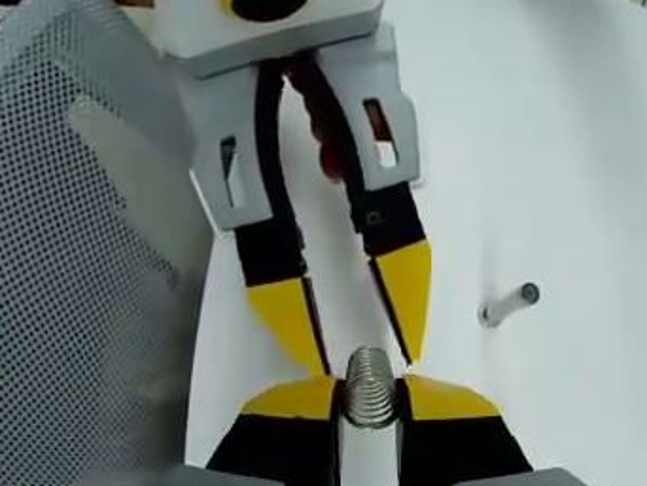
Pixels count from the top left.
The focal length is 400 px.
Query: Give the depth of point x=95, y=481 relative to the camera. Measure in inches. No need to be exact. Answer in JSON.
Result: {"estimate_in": 8}
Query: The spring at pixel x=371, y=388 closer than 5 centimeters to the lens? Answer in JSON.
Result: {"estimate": false}
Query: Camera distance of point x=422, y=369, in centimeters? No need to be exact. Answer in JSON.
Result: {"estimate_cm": 22}
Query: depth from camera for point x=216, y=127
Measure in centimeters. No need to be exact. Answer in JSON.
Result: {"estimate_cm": 13}
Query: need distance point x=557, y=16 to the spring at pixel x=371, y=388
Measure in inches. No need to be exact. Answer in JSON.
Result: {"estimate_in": 17}
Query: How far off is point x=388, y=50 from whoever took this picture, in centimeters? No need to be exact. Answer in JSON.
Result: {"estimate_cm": 13}
